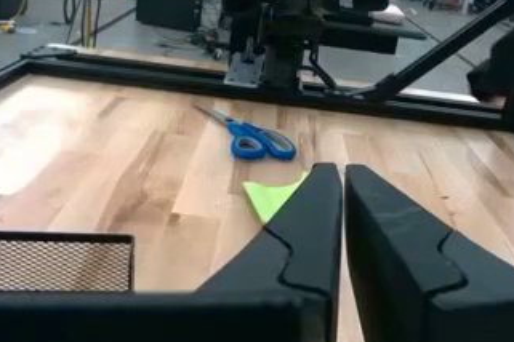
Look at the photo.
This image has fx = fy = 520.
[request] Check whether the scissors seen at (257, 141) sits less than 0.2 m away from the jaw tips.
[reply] no
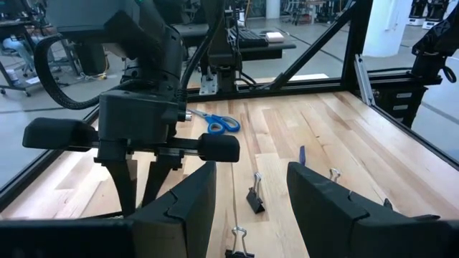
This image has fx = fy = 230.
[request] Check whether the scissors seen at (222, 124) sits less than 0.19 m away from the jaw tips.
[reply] no
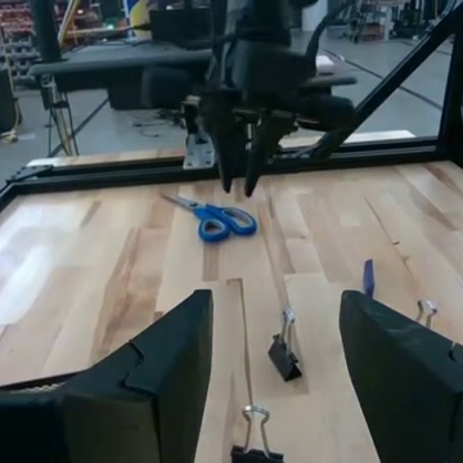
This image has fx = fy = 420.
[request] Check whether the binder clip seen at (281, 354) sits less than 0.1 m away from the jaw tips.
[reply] no
